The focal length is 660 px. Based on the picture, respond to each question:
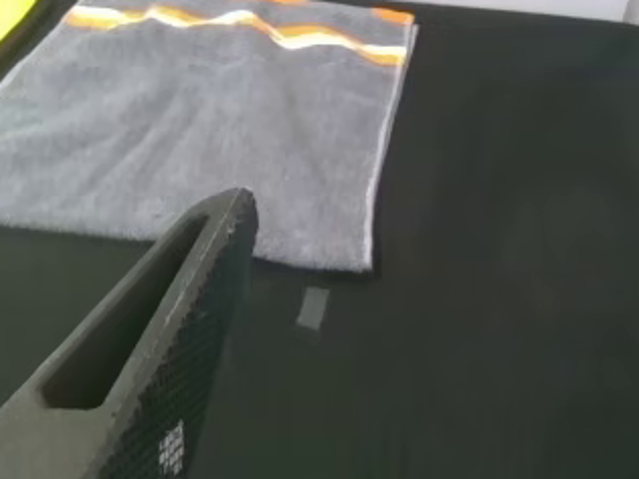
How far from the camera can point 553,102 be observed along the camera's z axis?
559 millimetres

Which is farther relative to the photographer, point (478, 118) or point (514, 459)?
point (478, 118)

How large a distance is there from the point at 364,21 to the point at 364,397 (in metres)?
0.417

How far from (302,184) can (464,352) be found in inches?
6.88

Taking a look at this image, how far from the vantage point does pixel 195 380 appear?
0.100 m

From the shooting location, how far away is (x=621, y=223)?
0.442m

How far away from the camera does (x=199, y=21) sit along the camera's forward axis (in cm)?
63.9

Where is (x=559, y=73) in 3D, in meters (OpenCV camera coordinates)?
(0.226, -0.158, 0.593)

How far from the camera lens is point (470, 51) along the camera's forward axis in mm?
622

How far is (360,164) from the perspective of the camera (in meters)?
0.494

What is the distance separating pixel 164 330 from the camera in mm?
93

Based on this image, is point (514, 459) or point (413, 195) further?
point (413, 195)

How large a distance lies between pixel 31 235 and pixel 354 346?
0.753 feet

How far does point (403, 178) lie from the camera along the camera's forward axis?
48.8 cm

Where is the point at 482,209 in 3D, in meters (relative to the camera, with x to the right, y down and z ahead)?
(0.117, -0.022, 0.460)

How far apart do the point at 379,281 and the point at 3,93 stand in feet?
1.158

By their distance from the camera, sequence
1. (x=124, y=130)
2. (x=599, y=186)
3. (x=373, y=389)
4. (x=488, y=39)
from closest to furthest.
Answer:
(x=373, y=389), (x=599, y=186), (x=124, y=130), (x=488, y=39)

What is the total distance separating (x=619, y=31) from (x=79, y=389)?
70.1 cm

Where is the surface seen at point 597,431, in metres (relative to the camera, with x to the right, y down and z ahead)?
(0.148, 0.103, 0.329)

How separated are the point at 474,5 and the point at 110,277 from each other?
1.578ft

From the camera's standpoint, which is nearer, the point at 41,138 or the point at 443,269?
the point at 443,269

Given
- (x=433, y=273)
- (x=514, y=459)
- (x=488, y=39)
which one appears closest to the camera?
(x=514, y=459)

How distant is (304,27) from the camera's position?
2.084 ft
